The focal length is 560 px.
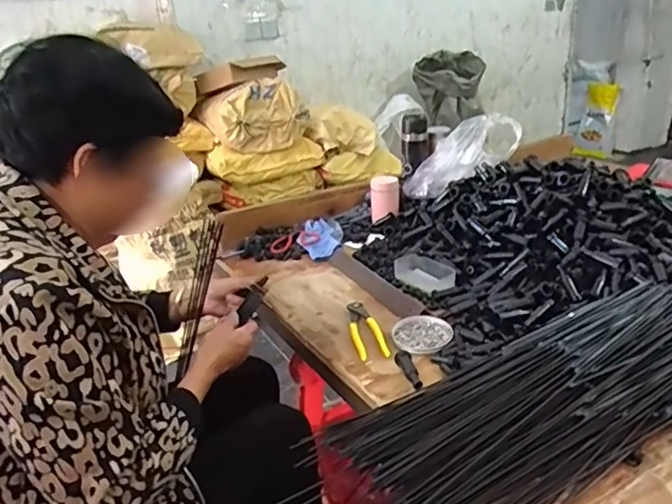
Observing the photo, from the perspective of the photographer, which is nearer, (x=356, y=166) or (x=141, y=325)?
(x=141, y=325)

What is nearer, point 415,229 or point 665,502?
point 665,502

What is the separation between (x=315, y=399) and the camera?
1245 millimetres

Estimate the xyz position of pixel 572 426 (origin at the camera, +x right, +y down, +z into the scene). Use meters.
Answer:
(0.258, 0.190, 0.616)

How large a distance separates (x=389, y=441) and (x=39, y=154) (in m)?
0.55

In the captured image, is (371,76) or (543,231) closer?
(543,231)

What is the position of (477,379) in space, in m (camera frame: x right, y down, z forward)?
(0.178, 0.161, 0.713)

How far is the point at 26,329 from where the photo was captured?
0.57 m

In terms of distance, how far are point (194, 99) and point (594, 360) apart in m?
1.98

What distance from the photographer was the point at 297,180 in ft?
7.60

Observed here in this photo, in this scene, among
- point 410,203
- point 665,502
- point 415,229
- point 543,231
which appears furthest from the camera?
point 410,203

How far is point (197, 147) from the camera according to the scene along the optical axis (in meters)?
2.27

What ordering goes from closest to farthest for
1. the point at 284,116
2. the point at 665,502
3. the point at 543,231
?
the point at 665,502 → the point at 543,231 → the point at 284,116

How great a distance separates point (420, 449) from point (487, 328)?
281mm

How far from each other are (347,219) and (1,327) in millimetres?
838

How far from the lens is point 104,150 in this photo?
28.40 inches

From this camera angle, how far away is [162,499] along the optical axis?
733mm

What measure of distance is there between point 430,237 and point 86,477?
0.71m

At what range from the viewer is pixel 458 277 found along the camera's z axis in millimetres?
977

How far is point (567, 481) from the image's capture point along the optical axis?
0.57 metres

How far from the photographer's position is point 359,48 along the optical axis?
108.48 inches

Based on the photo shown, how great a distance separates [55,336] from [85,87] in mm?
299

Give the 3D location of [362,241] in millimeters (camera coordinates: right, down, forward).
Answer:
(58, -24, 1227)
